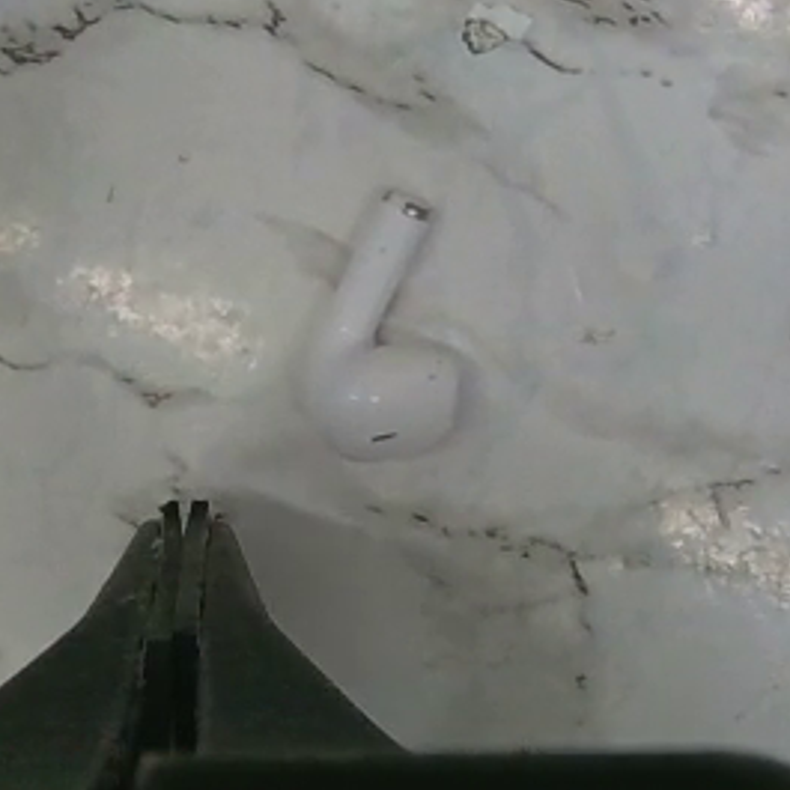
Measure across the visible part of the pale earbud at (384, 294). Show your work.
True size ≈ 3.3 cm
Endpoints: (384, 198), (384, 457)
Size in the image = 457 − 198 = 259 px
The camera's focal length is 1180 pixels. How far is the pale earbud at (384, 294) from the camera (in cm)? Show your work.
Distance = focal length × true size / size in the image = 1180 × 3.3 / 259 = 15.0 cm
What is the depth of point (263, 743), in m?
0.081
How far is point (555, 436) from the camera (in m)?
0.146
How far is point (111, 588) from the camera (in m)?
0.121
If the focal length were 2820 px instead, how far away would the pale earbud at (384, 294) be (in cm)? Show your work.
Distance = focal length × true size / size in the image = 2820 × 3.3 / 259 = 35.9 cm
